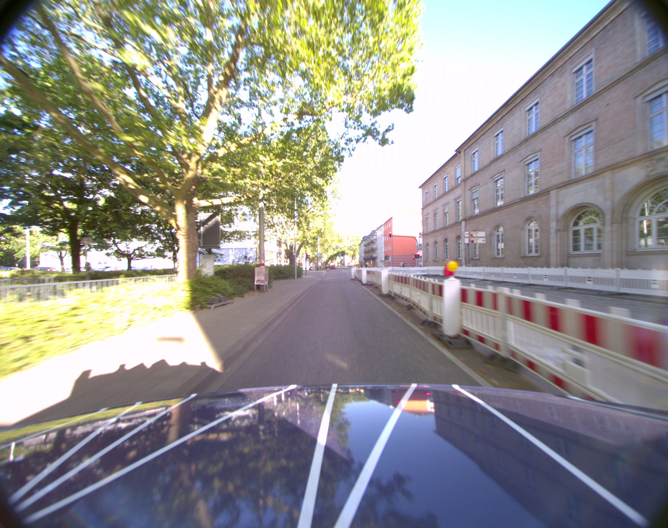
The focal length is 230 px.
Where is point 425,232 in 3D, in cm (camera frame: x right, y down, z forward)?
(1389, -517, 3607)

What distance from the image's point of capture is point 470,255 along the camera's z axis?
23673mm

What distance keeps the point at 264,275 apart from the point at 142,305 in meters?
5.89

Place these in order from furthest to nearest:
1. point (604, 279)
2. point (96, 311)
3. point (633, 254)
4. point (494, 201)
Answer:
point (494, 201) → point (633, 254) → point (604, 279) → point (96, 311)

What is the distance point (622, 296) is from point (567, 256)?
5.62 meters

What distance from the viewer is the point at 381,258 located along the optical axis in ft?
223

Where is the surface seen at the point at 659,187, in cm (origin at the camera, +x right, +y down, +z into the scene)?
(1388, -337, 1006)

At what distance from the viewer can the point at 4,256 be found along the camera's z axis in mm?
71136

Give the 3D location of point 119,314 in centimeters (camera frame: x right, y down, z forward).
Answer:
(-447, 99, 486)

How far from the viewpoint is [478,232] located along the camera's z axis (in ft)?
67.7

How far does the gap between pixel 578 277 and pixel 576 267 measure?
349 cm

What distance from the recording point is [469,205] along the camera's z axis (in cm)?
2379

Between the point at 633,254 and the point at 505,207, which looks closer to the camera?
the point at 633,254

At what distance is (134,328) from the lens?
511 cm

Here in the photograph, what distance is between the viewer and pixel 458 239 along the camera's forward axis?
26.8 m

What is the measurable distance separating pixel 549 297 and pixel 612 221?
503cm

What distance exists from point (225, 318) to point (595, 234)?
60.6 ft

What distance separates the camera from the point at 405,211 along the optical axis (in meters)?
56.5

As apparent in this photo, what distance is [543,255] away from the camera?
15320mm

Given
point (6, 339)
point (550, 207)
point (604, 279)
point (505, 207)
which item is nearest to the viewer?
point (6, 339)

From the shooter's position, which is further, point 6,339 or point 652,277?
point 652,277

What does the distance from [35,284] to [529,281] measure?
2457cm

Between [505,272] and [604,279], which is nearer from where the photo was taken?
[604,279]
